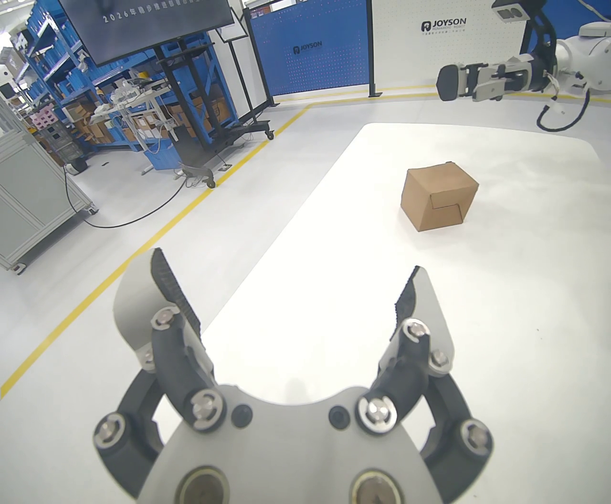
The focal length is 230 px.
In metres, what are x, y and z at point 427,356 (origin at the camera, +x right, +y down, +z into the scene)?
(0.047, 0.035, 0.077)

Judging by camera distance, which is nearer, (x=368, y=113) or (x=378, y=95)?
(x=368, y=113)

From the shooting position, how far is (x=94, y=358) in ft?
3.667

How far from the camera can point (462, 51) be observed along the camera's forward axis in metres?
2.049

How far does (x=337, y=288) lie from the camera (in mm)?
358

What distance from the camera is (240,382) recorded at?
289mm

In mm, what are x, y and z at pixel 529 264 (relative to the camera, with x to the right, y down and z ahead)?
(356, 13, 321)

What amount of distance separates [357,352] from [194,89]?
289.4 cm

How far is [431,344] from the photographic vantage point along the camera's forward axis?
3.36 inches

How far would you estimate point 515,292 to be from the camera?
29.9 centimetres

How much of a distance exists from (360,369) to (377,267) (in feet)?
0.538

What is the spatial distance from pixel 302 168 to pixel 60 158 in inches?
183.08

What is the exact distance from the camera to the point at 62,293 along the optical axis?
1.552 metres

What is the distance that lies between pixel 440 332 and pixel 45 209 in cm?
314.9

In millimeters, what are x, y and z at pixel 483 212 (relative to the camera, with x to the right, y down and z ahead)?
(355, -82, 408)

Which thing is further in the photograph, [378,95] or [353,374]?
[378,95]

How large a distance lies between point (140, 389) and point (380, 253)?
1.238ft

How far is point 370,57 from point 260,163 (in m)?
1.842

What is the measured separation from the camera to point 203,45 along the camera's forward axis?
6.038ft

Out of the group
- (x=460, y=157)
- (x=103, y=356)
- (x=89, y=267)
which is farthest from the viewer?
(x=89, y=267)

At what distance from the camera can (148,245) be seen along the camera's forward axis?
1689mm

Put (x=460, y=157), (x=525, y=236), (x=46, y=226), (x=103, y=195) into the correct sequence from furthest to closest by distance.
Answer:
1. (x=103, y=195)
2. (x=46, y=226)
3. (x=460, y=157)
4. (x=525, y=236)

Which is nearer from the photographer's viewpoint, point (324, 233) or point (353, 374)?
point (353, 374)
